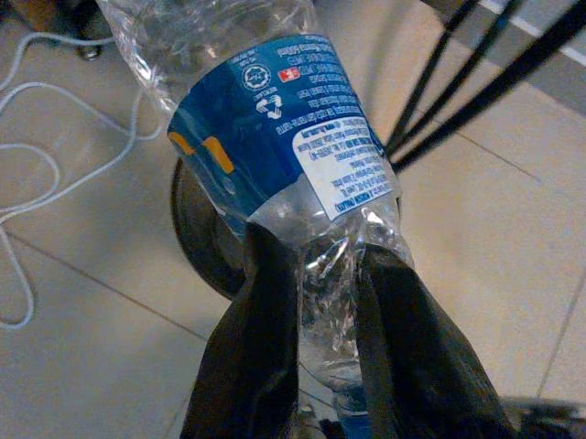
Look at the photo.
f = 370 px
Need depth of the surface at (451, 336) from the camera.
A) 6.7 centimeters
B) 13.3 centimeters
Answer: A
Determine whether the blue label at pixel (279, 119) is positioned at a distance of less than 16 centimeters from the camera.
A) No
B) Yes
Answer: B
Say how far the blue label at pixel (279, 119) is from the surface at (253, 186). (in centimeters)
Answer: 2.0 centimeters
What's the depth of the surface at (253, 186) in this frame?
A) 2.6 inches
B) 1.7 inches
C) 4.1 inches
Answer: C
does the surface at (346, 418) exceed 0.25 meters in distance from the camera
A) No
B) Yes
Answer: A
